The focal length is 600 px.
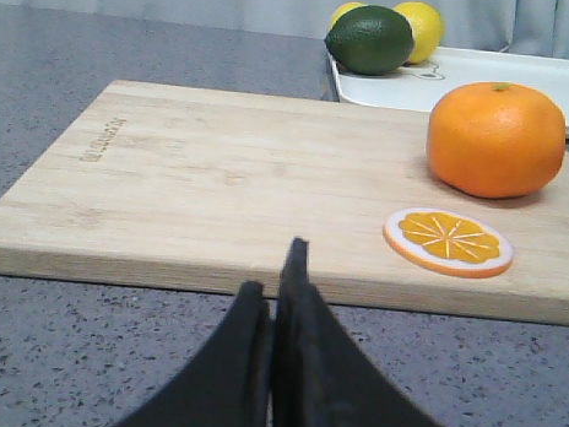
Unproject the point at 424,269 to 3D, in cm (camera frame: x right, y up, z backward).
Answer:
(6.1, -2.4, -26.2)

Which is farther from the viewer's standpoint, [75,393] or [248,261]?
[248,261]

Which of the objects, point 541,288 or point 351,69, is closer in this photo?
point 541,288

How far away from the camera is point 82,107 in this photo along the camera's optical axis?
1.461 ft

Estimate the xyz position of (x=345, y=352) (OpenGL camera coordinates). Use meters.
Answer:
(0.009, -0.021, -0.093)

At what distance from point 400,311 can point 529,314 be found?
5.5 centimetres

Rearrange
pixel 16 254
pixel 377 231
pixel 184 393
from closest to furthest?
pixel 184 393
pixel 16 254
pixel 377 231

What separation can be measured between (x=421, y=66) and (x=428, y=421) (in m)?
0.630

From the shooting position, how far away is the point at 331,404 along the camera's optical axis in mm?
77

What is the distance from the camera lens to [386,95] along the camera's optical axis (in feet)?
1.808

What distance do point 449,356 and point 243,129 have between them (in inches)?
8.27

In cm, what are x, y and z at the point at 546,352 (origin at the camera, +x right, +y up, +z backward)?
(10.5, -5.6, -24.6)

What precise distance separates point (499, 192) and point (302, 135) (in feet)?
0.431

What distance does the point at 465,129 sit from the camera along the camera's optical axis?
316 millimetres

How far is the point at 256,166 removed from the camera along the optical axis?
0.342 meters

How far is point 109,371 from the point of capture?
0.212 metres

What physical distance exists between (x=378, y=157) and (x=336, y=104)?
0.331 ft

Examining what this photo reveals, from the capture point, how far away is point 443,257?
0.866 feet

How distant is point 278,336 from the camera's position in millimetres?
122

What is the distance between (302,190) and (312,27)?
1.614ft

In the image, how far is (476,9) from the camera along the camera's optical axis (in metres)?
0.748

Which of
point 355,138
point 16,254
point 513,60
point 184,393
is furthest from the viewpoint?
point 513,60

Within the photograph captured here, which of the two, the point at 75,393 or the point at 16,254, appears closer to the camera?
the point at 75,393
